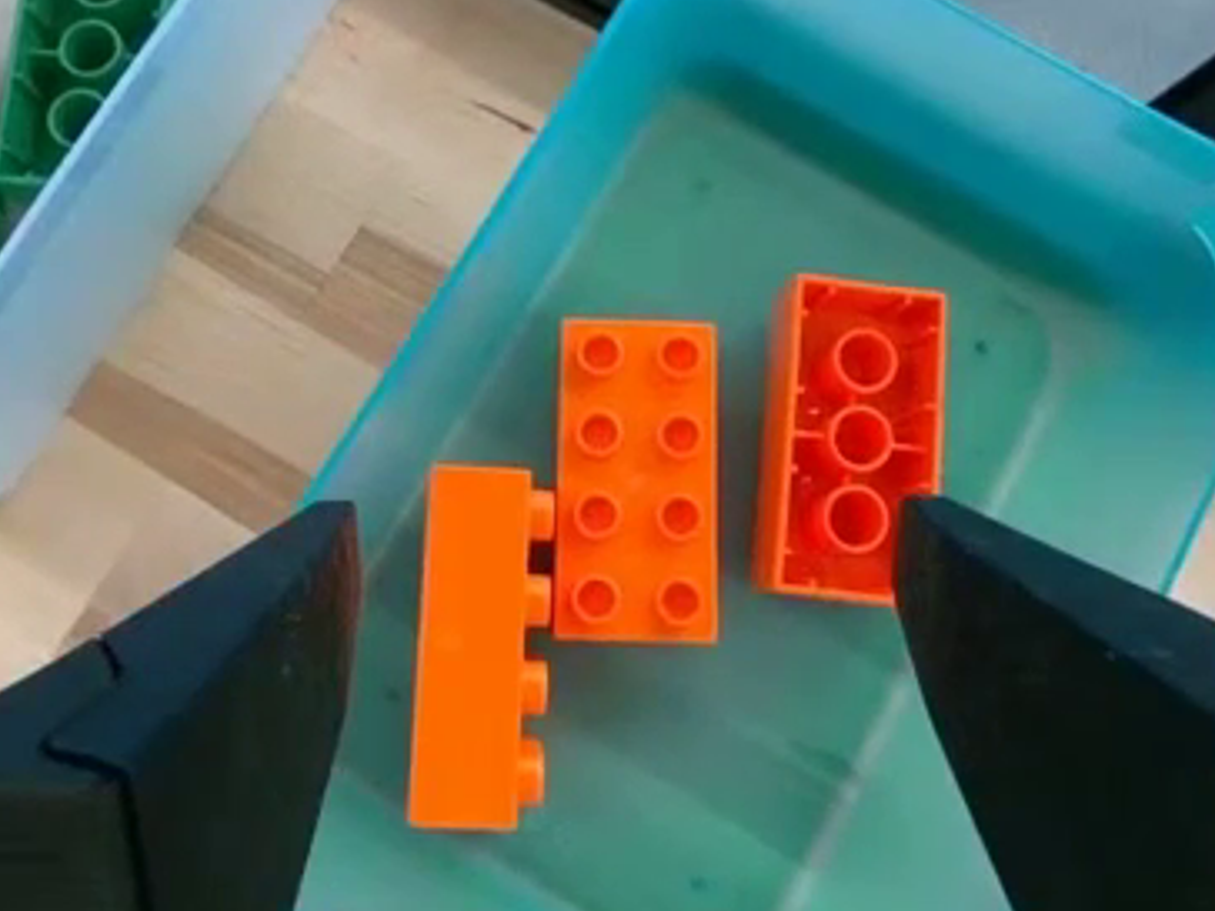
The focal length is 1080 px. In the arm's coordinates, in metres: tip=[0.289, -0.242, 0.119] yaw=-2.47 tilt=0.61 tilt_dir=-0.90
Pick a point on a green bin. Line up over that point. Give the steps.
Green bin: at (986, 71)
Going straight down, the gripper lands at: (589, 585)
Offset right in the image ≈ 0.073 m
Offset up in the image ≈ 0.092 m
Image right, in the arm's axes = (cos(yaw), sin(yaw)) = (cos(-2.47), sin(-2.47)) = (-0.783, -0.622)
Image up, in the arm's axes = (-sin(yaw), cos(yaw)) = (0.622, -0.783)
Move = offset right * image right + offset up * image up = 0.073 * (-0.783, -0.622) + 0.092 * (0.622, -0.783) = (0.000, -0.117) m
Goal = tip + move = (0.289, -0.242) + (0.000, -0.117) = (0.289, -0.359) m
Length of the move = sqrt(0.000^2 + (-0.117)^2) = 0.117 m
Lined up before moving (within 0.02 m)? 0.117 >= 0.02, so no
